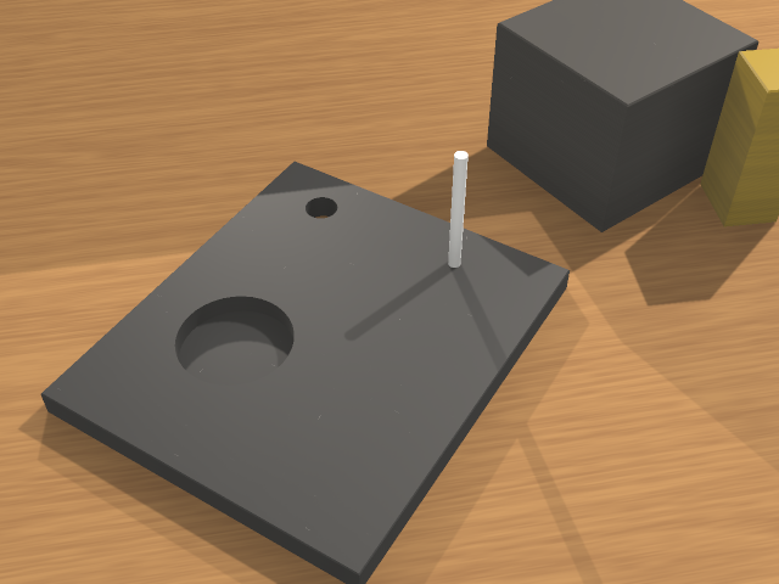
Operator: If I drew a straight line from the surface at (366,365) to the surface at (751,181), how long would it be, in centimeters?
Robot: about 21.9cm
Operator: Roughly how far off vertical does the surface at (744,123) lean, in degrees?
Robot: about 0°
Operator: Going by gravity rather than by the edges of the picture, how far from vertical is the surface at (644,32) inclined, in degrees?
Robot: about 90°
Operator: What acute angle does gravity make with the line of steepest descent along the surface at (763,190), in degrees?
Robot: about 0°
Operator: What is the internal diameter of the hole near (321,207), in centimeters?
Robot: about 1.7cm
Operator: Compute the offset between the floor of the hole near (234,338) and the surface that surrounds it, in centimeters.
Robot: about 1.0cm
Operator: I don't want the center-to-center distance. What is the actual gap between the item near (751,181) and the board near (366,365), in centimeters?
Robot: about 9.8cm
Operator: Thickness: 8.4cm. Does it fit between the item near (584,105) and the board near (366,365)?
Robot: no
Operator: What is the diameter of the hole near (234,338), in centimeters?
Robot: about 5.4cm
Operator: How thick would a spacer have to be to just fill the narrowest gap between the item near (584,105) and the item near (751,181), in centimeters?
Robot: about 0.4cm
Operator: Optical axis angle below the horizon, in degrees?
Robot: about 46°
